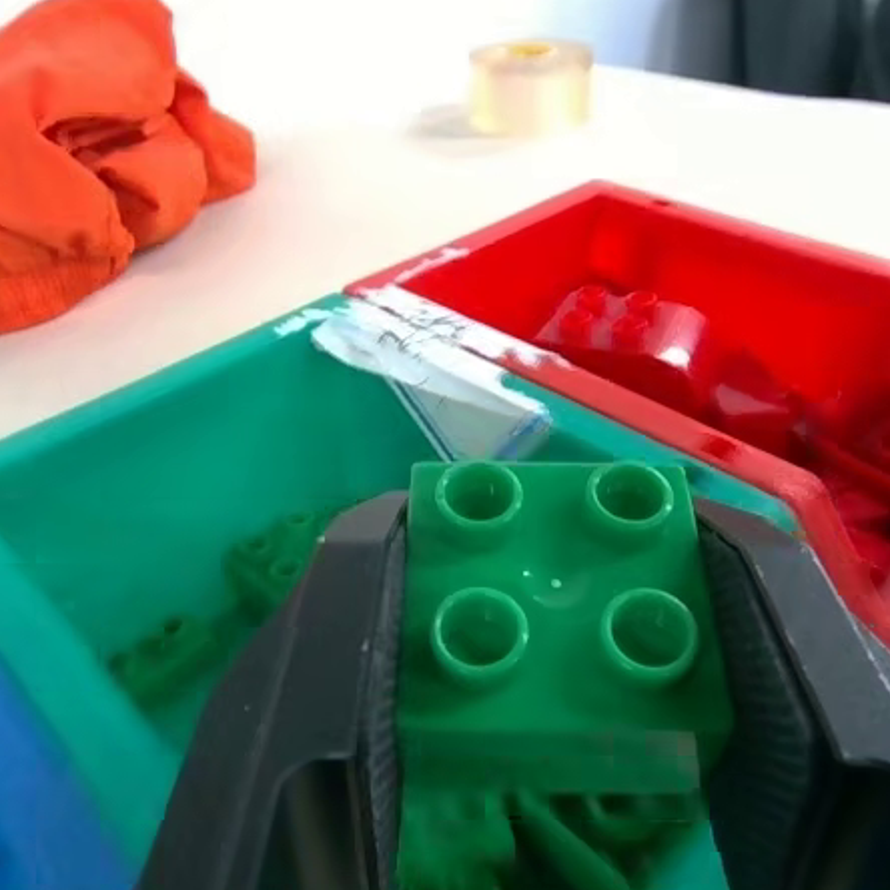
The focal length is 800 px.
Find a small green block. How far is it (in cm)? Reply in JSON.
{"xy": [558, 616], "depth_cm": 8.2}
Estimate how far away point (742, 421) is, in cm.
22.6
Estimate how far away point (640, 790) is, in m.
0.078
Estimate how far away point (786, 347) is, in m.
0.255
